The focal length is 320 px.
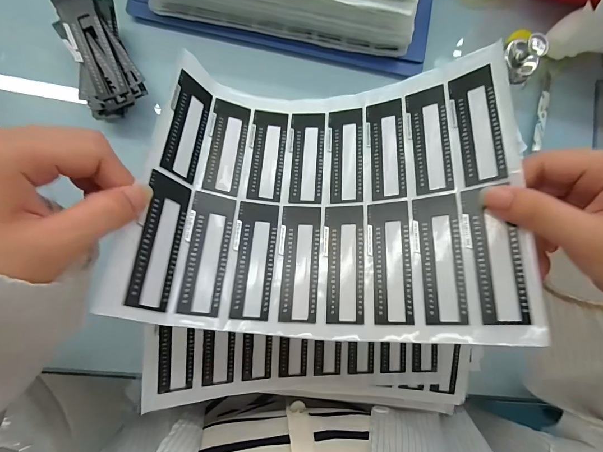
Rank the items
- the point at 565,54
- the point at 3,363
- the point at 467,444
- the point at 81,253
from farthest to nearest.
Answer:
1. the point at 565,54
2. the point at 467,444
3. the point at 3,363
4. the point at 81,253

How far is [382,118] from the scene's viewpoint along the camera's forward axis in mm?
260

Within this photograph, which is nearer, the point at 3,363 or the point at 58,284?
the point at 58,284

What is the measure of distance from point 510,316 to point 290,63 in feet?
1.32

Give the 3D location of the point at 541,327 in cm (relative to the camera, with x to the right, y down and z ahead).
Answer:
(13.1, 5.6, 16.1)

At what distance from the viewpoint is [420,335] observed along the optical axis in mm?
193

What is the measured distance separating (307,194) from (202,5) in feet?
0.78

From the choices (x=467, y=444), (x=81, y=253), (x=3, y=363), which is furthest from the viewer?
(x=467, y=444)

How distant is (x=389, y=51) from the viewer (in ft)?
1.18

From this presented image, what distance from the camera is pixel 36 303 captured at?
0.549 ft

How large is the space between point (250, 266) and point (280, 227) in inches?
1.46

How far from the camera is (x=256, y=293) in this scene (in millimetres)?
219

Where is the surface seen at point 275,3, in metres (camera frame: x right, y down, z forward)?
(-0.024, -0.217, 0.329)

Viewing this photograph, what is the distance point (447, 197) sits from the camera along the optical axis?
21.4 cm

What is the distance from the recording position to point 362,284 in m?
0.22

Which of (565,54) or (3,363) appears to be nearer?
(3,363)

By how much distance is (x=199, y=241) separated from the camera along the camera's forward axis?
0.22 m

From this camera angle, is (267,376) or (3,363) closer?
(3,363)

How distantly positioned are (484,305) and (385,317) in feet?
0.20

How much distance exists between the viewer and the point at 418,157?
0.767ft

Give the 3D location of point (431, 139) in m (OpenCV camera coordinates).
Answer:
(0.097, -0.063, 0.234)

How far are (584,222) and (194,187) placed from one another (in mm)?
240

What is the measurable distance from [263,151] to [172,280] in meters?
0.12
